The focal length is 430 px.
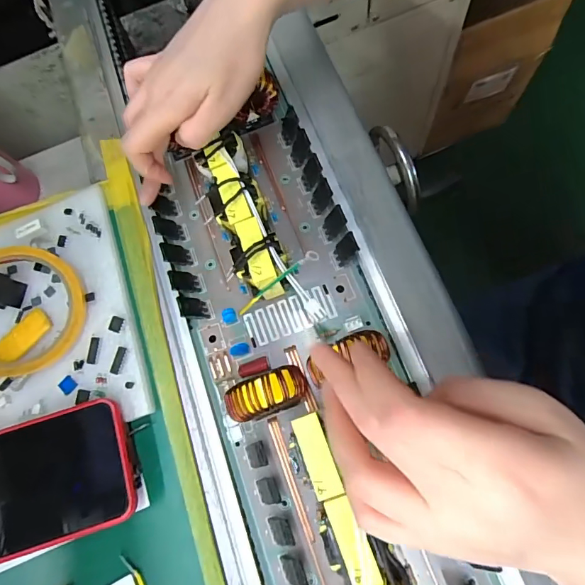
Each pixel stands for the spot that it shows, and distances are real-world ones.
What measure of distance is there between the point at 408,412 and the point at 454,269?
128.1 centimetres

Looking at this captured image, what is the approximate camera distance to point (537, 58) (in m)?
0.91

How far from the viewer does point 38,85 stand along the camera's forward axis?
533 mm

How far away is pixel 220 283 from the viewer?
13.15 inches

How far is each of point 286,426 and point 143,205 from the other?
19.5 centimetres

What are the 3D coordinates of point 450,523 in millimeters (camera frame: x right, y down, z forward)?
(56, 82, 158)

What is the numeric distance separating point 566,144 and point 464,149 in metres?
0.25

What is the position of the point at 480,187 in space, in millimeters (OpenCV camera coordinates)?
(556, -312, 1296)

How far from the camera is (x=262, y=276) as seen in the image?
28.0 cm

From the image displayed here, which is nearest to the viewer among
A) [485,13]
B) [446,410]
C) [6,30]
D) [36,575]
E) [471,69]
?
[446,410]

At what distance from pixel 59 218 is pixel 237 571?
285mm

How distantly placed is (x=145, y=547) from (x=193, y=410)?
0.09 meters

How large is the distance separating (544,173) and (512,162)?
0.09 m

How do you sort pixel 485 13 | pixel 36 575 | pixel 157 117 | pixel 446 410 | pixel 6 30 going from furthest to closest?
pixel 485 13, pixel 6 30, pixel 36 575, pixel 157 117, pixel 446 410

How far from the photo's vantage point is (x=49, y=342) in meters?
0.32

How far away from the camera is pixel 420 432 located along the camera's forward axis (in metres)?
0.15

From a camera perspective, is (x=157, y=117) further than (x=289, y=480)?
No

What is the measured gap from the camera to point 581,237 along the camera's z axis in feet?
4.00

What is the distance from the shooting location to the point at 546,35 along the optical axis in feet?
2.83

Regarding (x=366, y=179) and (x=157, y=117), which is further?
(x=366, y=179)

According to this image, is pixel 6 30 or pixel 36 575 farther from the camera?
pixel 6 30

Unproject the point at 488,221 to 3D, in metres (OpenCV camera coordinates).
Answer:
(0.584, -0.213, 1.311)

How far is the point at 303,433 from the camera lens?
0.25 m
